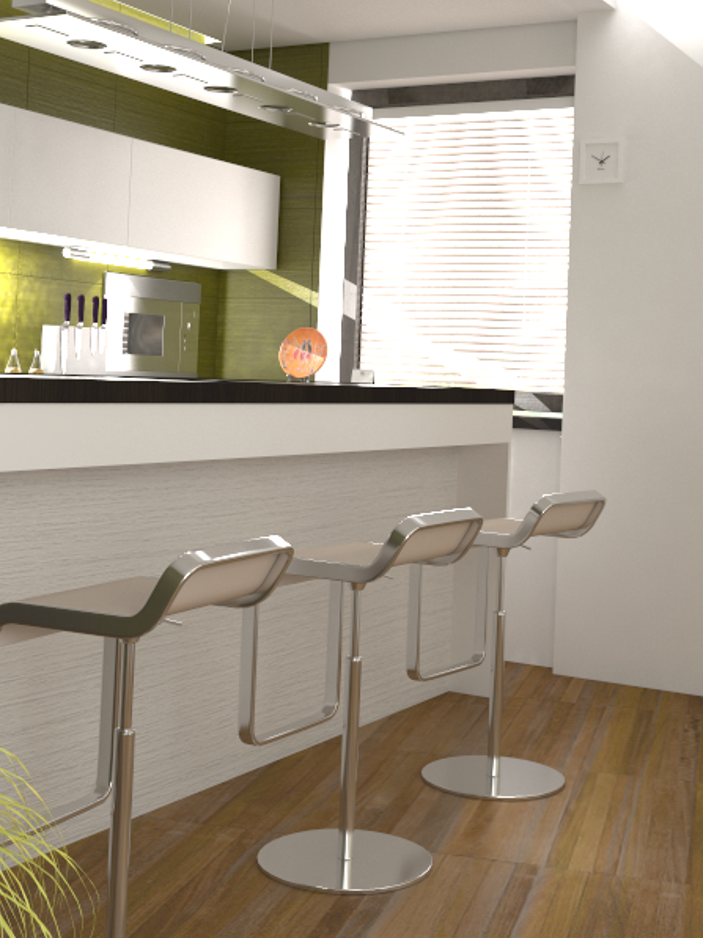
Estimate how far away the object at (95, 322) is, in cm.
560.3
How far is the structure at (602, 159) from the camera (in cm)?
557.3
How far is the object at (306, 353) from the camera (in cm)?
481.3
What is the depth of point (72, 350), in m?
5.512
